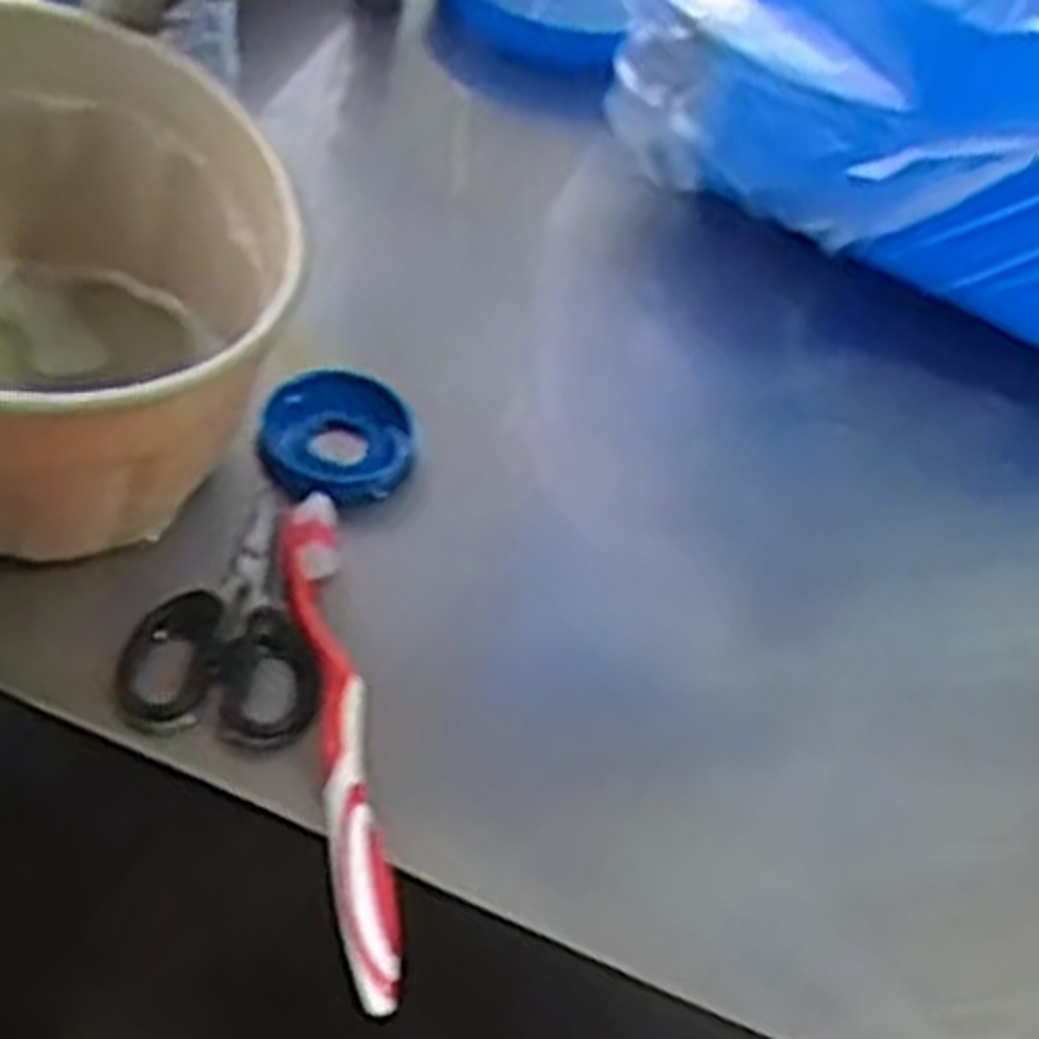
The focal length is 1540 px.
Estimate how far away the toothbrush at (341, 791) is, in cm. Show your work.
Edges: (302, 500), (384, 1019)
Real size parallel to the image plane ≈ 16.7 cm
Size in pixels = √((384 − 302)² + (1019 − 500)²) = 525 px
Depth = focal length × real size ÷ size in pixels = 1540 × 16.7 ÷ 525 = 49.0 cm
